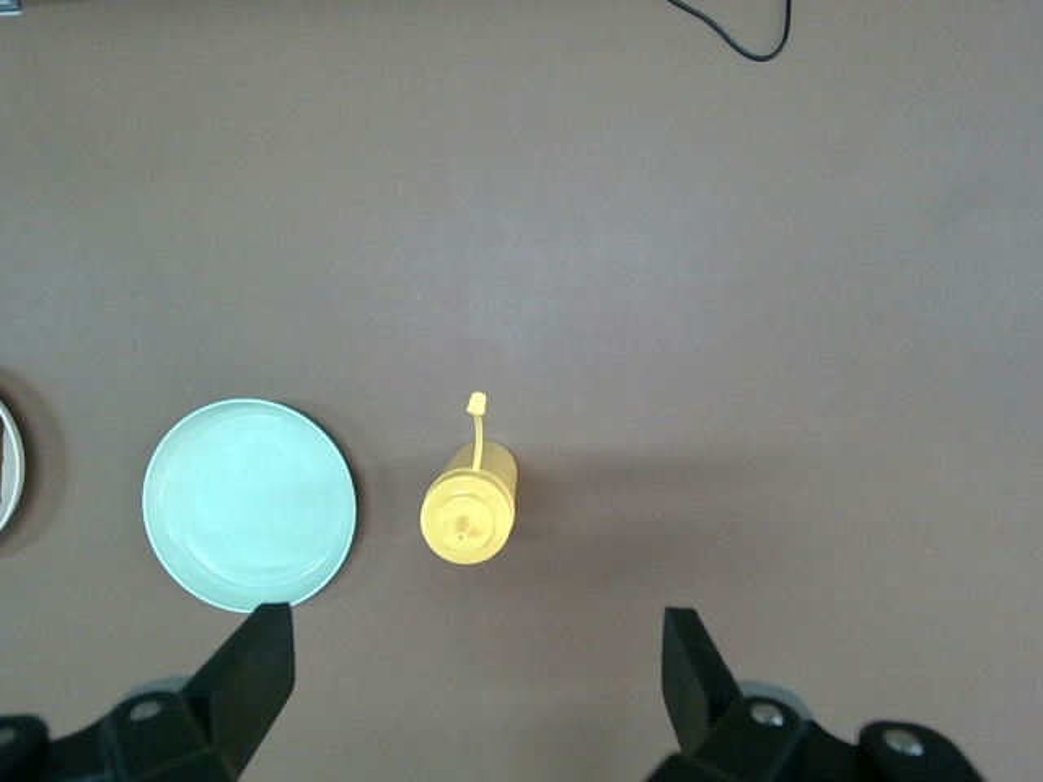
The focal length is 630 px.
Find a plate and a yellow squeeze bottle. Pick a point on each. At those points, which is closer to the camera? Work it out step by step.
Plate: at (248, 497), depth ≈ 58.8 cm
Yellow squeeze bottle: at (468, 505), depth ≈ 41.5 cm
Comparison: 41.5 < 58.8
Answer: yellow squeeze bottle
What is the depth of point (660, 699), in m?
0.59
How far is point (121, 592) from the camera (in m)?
0.61
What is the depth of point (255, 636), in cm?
13.1
